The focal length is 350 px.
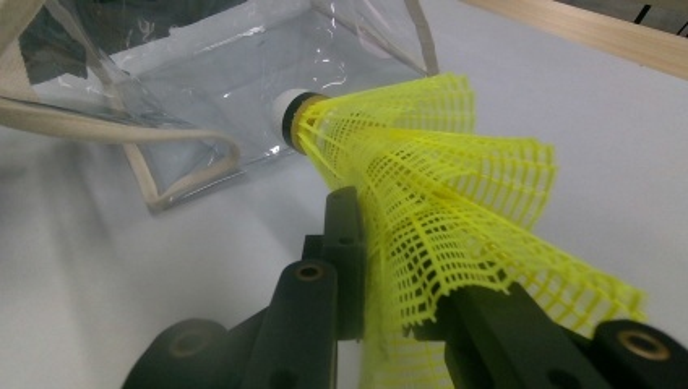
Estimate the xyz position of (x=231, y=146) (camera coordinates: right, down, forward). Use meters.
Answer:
(-0.075, -0.032, 0.236)

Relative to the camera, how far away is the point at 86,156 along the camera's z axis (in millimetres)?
288

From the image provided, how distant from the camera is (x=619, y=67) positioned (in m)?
0.274

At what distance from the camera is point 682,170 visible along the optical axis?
0.207m

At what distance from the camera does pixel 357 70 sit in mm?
316

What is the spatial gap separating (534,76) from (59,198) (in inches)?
14.90

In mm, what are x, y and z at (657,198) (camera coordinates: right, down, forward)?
(178, 3, 198)

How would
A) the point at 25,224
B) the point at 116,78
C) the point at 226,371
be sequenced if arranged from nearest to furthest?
1. the point at 226,371
2. the point at 25,224
3. the point at 116,78

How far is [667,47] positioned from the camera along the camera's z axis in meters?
0.318

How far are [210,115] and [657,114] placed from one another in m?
0.334

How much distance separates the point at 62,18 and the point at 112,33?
13.6 cm

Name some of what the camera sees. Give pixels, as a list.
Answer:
- shuttlecock (421,170)

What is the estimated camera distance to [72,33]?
0.260 meters

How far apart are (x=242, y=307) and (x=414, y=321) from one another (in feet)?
0.456

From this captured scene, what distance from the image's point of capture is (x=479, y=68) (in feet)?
0.973

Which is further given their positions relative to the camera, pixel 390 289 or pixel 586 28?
pixel 586 28

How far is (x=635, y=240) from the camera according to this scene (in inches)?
7.25

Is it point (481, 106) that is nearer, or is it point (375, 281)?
point (375, 281)
